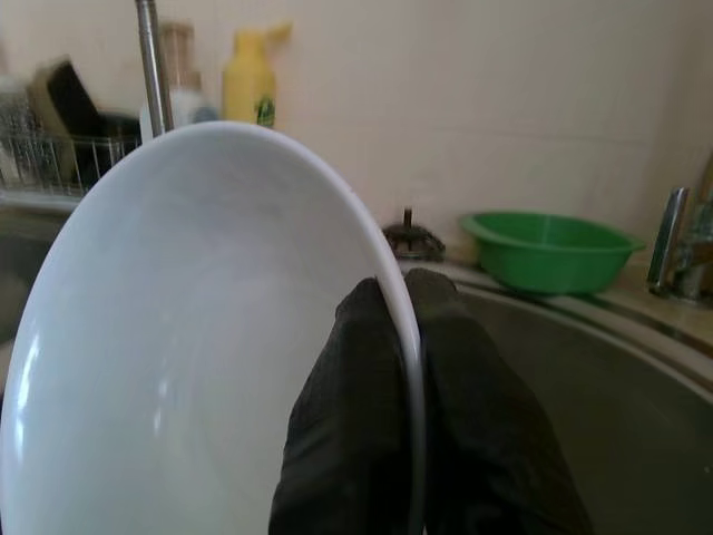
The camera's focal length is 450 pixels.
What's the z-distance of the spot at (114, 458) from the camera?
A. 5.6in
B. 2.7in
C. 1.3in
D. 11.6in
A

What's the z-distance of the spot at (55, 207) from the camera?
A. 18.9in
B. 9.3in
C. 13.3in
A

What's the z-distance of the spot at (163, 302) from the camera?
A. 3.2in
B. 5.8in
B

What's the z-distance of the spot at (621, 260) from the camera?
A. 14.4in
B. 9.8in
A

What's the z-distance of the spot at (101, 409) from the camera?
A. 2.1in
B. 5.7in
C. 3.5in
B

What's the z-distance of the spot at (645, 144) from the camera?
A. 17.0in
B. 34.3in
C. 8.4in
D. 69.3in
A

